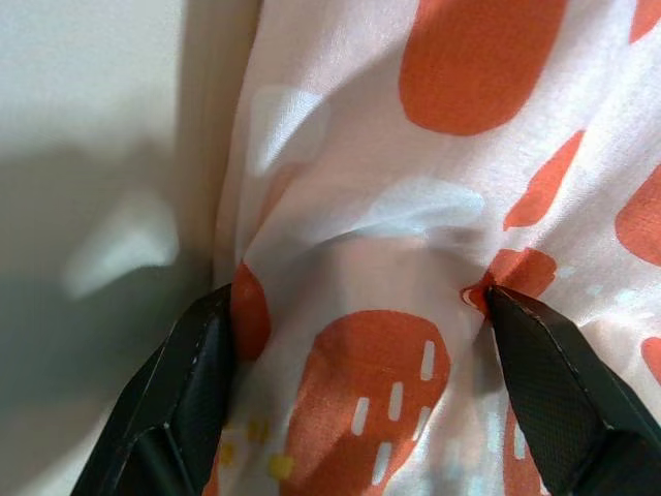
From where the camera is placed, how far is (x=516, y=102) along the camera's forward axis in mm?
84

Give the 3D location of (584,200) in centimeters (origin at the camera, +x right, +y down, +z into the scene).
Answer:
(6.3, -1.1, 10.4)

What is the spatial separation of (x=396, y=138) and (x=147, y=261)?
0.062 metres

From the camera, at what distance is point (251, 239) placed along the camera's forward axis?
0.314 ft

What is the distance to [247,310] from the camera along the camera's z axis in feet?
0.302

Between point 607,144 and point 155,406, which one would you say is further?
point 607,144

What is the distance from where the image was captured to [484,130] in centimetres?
8.5

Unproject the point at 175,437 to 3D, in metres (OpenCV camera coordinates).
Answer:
(-0.025, 0.031, 0.067)

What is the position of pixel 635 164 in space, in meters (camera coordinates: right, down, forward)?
(0.071, -0.018, 0.097)

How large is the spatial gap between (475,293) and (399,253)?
0.088 ft

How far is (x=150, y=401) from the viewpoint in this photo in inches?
2.73

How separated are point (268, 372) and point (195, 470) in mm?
22

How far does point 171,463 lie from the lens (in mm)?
70

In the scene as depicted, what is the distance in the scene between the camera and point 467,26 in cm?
7.4

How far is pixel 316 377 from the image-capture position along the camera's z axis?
0.085 m

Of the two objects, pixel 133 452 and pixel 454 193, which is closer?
pixel 133 452

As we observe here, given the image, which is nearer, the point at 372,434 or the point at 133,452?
the point at 133,452

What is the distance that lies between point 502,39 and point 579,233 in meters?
0.056

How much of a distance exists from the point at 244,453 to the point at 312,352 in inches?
1.00

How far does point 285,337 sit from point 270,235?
22 mm

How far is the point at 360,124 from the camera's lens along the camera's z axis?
0.081 meters
